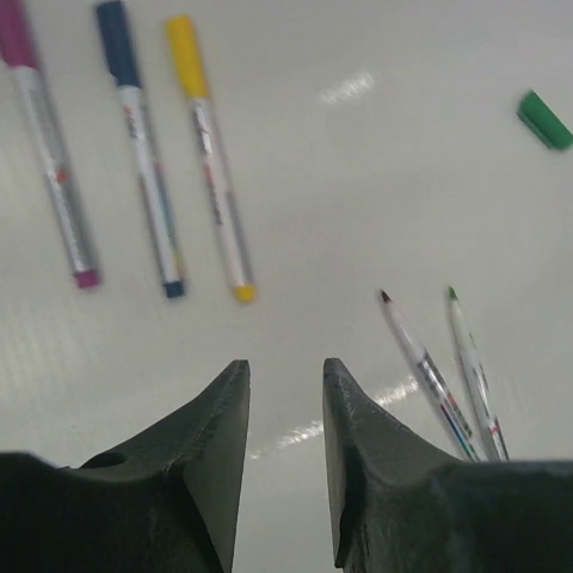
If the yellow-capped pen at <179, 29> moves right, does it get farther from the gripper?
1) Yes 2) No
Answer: 2
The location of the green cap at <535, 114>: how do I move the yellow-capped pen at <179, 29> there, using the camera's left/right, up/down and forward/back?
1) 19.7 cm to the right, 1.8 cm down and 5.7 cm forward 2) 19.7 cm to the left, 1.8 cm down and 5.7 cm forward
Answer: 1
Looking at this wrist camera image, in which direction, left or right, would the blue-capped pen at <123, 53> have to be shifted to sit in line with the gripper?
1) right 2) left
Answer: 1
